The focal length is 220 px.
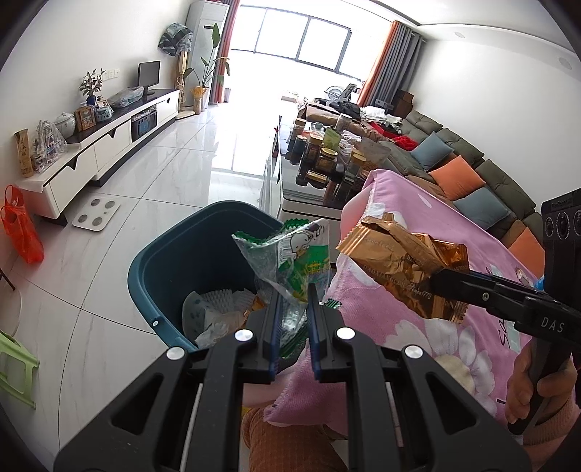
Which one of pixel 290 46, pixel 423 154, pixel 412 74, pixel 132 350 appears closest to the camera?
pixel 132 350

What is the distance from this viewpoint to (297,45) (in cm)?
324.5

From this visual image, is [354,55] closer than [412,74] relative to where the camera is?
No

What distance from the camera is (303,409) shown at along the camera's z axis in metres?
0.11

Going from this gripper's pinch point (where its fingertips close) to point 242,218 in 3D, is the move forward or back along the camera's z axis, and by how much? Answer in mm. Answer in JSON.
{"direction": "forward", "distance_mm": 172}

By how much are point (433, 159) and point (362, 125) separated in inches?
35.43

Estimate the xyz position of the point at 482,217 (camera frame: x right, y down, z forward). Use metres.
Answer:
(1.371, -0.123, 1.190)

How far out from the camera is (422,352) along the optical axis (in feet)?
0.20

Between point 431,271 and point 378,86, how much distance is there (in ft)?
12.17

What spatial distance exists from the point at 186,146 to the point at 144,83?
0.93 m

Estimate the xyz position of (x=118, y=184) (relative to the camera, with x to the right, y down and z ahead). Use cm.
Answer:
(-119.3, -34.1, 114.6)

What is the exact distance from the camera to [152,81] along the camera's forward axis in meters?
1.58

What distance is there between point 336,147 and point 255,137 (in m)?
1.46

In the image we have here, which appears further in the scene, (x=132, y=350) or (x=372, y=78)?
(x=372, y=78)

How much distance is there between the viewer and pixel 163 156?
5.003 ft

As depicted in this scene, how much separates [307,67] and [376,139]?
2.78 metres

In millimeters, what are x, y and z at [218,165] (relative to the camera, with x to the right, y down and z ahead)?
(-586, -545, 1622)

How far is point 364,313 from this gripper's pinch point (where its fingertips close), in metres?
0.07

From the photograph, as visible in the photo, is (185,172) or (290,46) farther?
(290,46)

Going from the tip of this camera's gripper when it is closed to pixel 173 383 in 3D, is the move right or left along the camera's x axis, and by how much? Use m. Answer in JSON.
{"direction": "left", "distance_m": 0.035}

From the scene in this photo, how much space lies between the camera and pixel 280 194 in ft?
2.88

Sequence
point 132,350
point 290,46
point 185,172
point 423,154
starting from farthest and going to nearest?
point 290,46, point 423,154, point 185,172, point 132,350

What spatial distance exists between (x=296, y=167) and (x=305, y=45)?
399.9 cm

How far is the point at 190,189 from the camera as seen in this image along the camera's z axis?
132.5 cm

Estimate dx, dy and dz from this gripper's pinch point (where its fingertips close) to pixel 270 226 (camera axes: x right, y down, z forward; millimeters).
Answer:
(-30, -46, 163)

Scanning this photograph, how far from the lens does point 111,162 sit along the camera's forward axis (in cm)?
113.5

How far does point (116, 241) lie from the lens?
0.86m
